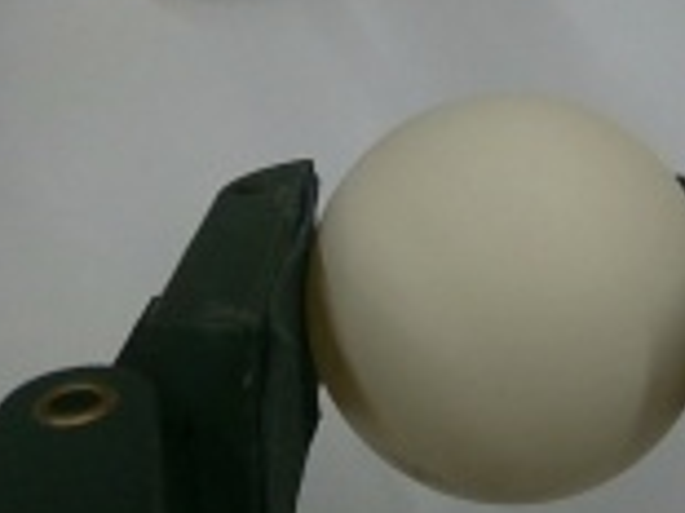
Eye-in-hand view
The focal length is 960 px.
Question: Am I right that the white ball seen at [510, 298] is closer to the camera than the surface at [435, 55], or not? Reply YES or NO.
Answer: YES

